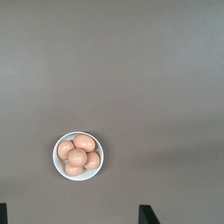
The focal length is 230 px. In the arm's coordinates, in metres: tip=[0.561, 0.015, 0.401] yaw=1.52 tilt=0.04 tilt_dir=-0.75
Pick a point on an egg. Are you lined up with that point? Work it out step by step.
Egg: at (77, 157)
Going straight down, the gripper lands at: (87, 128)
Gap right in the image ≈ -0.022 m
Gap up in the image ≈ -0.056 m
Image right, in the arm's axes = (cos(yaw), sin(yaw)) = (cos(1.52), sin(1.52)) = (0.051, 0.999)
Image up, in the arm's axes = (-sin(yaw), cos(yaw)) = (-0.999, 0.051)
Move = gap right × image right + gap up × image up = -0.022 × (0.051, 0.999) + (-0.056) × (-0.999, 0.051) = (0.055, -0.025) m
Target = tip + move = (0.561, 0.015) + (0.055, -0.025) = (0.616, -0.010) m
Distance to move = √(0.055² + (-0.025)²) = 0.060 m
Lined up (within 0.02 m)? 0.060 ≥ 0.02, so no
